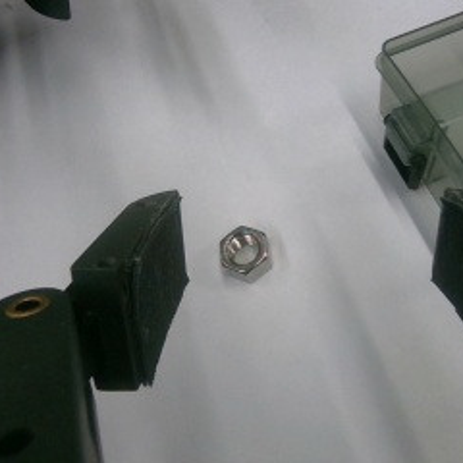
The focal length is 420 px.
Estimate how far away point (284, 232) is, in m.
0.192
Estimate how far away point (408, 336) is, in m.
0.166
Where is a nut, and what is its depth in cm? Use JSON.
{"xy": [244, 245], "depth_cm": 18.7}
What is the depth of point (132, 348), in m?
0.073
